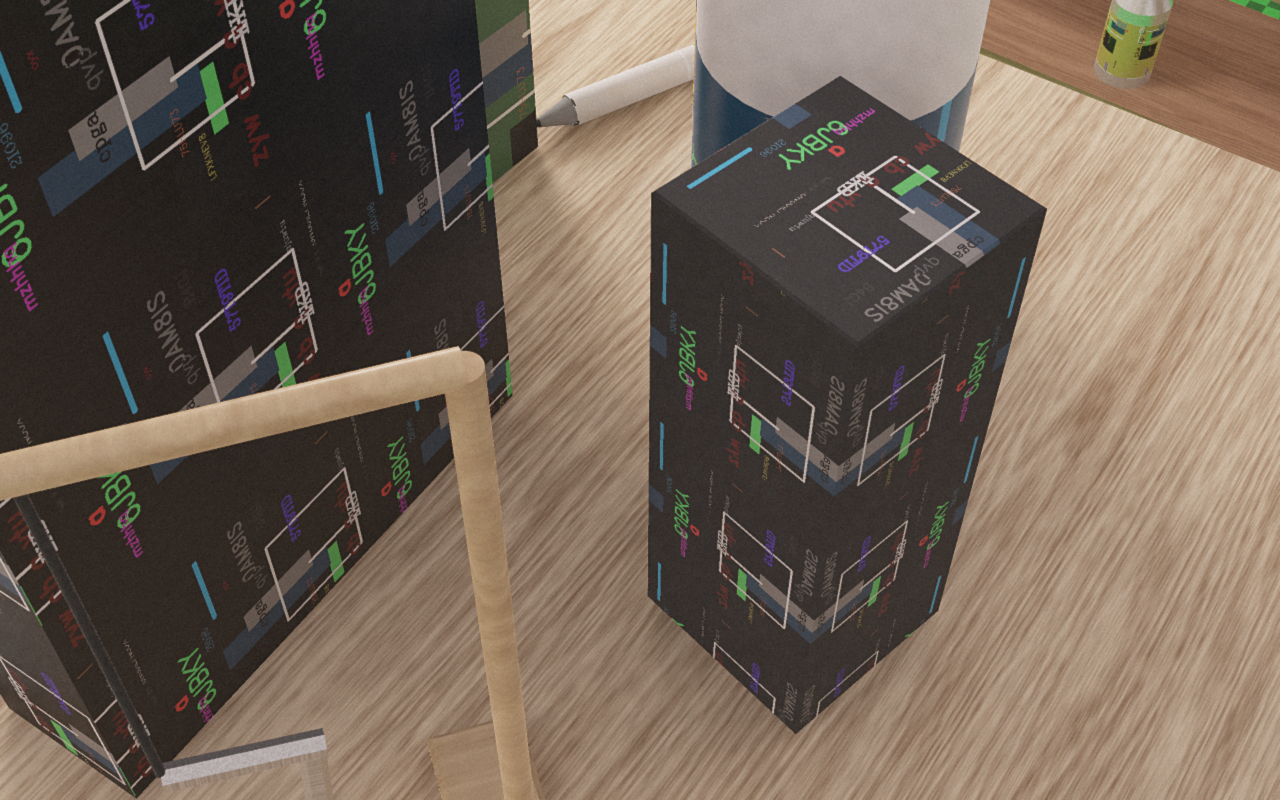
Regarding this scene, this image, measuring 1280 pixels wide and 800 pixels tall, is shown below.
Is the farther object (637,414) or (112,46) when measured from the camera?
(637,414)

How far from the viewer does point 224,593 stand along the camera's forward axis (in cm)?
48.4

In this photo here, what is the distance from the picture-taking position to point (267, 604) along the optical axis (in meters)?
0.51

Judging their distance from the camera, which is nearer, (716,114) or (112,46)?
(112,46)

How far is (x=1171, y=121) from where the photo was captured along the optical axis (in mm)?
1805

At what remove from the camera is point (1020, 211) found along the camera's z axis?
39.1 centimetres

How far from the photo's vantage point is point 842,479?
1.328 ft

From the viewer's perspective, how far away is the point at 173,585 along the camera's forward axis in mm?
458

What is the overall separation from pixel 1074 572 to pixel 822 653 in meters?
0.12

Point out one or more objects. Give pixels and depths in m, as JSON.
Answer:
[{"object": "marker", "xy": [621, 89], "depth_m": 0.697}]

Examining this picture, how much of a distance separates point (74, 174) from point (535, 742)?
24.0cm

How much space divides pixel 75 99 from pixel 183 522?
14.5 centimetres

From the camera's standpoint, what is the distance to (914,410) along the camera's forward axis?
0.41 metres

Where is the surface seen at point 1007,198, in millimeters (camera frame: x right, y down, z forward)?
(92, -51, 394)

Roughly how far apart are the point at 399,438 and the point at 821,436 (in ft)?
0.62

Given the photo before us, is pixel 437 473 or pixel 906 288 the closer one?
pixel 906 288

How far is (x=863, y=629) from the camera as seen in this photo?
0.49 m

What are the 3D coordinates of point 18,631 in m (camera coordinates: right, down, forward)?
(-0.171, 0.064, 0.433)
